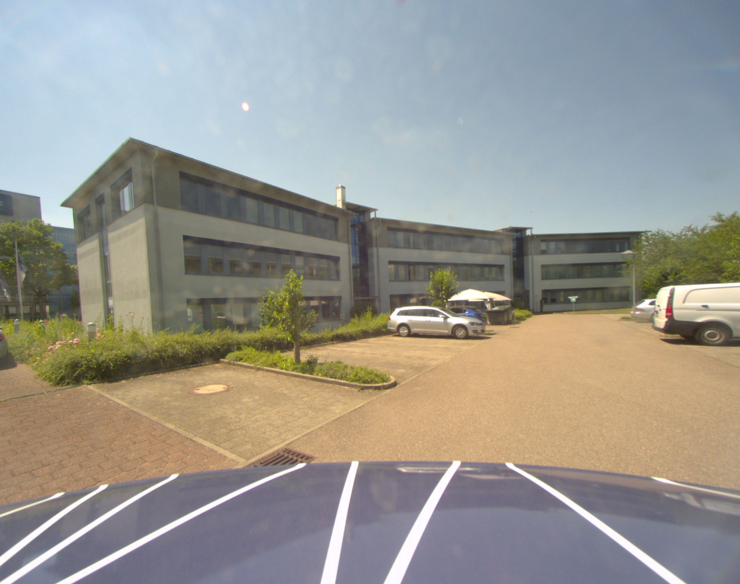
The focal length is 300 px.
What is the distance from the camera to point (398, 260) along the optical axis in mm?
29514

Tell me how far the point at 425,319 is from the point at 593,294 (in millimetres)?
37861

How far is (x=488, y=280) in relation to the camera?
1432 inches

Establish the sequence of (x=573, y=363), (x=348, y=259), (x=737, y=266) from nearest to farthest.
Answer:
(x=573, y=363), (x=737, y=266), (x=348, y=259)

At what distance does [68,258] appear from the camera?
3001 centimetres

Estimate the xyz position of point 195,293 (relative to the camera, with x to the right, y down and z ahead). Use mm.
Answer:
(-9040, 95, 15095)

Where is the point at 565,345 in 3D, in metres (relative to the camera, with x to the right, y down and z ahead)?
(6.83, 1.90, 10.81)

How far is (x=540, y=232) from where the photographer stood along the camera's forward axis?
39.2m

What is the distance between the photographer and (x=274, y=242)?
63.9 feet

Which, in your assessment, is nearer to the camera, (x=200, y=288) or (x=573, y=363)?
(x=573, y=363)

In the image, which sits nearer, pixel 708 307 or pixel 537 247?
pixel 708 307

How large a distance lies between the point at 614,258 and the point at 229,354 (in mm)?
48963

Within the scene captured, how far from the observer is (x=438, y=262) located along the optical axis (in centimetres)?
3224

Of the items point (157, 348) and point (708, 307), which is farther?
point (708, 307)

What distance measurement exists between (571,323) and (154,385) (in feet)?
69.4

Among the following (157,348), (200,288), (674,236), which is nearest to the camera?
(157,348)

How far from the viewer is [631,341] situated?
1107 cm

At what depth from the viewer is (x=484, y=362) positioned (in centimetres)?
829

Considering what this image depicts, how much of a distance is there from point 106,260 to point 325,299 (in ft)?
46.0

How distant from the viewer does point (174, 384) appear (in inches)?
247

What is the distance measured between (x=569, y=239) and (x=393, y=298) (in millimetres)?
25603

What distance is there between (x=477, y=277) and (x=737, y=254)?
80.4 feet

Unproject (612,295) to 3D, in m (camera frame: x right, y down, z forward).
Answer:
(31.69, 0.56, 41.24)
